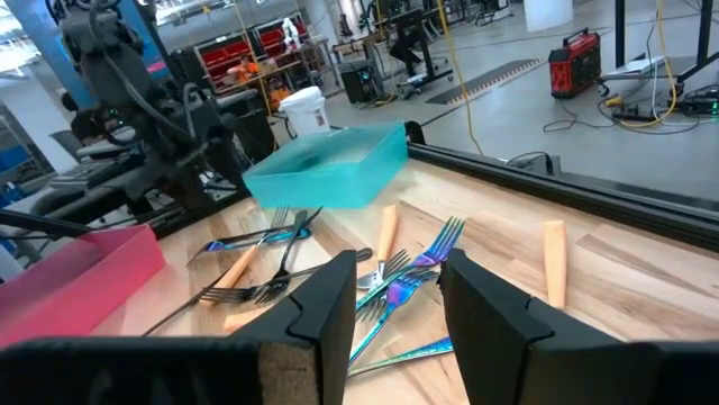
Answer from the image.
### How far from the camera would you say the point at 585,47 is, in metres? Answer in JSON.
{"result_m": 3.124}

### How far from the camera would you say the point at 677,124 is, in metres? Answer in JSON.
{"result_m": 2.282}

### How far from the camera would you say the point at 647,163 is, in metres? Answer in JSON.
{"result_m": 2.020}

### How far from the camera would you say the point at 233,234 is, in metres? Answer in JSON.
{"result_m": 0.606}

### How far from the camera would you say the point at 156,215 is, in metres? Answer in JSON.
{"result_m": 0.779}

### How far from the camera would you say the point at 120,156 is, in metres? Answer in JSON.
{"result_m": 1.165}

